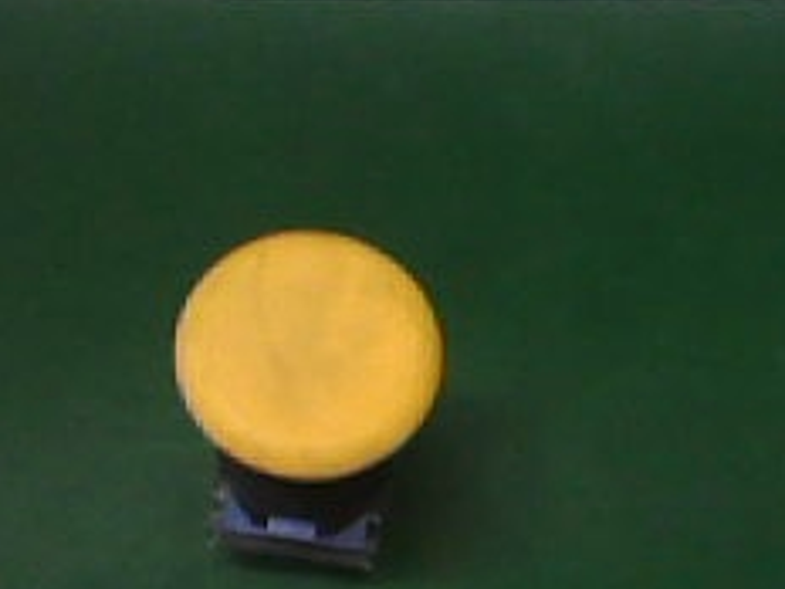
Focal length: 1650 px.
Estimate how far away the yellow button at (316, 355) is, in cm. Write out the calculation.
True span ≈ 4.0 cm
Opposite edges: (177, 355), (441, 355)
Span in the image = 441 − 177 = 264 px
Distance from the camera = focal length × true span / span in the image = 1650 × 4.0 / 264 = 25.0 cm
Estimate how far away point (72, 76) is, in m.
0.330
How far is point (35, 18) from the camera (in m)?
0.332
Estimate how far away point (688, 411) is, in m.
0.323
